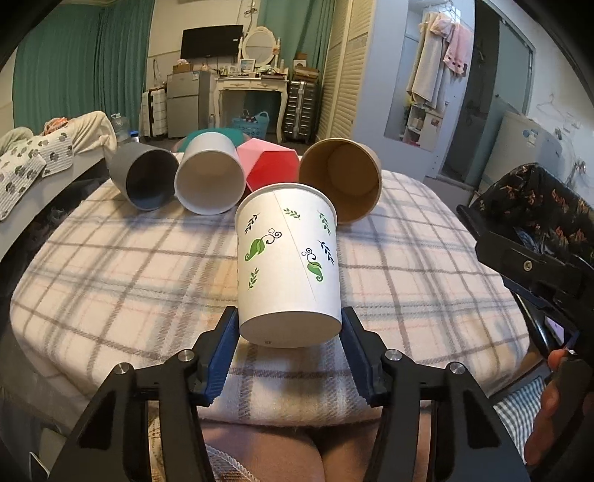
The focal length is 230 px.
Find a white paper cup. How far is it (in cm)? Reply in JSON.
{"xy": [285, 225], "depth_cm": 11.4}
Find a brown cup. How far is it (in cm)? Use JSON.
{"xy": [341, 168], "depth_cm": 27.4}
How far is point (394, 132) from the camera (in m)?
1.16
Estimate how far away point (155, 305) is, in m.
0.14
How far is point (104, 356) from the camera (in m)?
0.10
